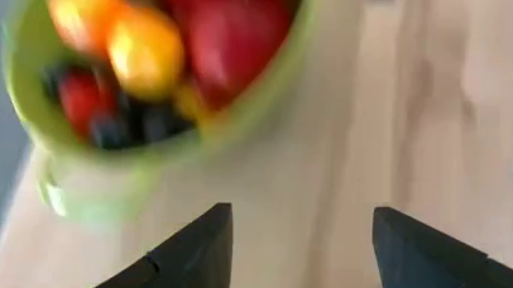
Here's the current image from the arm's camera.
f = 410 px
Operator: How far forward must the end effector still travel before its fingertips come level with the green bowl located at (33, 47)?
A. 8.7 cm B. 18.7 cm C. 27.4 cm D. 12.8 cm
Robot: D.
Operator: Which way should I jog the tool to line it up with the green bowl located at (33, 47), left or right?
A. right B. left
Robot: B.
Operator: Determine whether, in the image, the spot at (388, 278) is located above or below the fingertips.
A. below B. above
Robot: A.
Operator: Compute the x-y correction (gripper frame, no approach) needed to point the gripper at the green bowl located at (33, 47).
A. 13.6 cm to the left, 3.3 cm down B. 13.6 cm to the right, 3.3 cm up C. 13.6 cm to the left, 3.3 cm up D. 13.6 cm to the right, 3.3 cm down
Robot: C.
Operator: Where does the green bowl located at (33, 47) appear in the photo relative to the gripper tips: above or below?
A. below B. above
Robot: B.
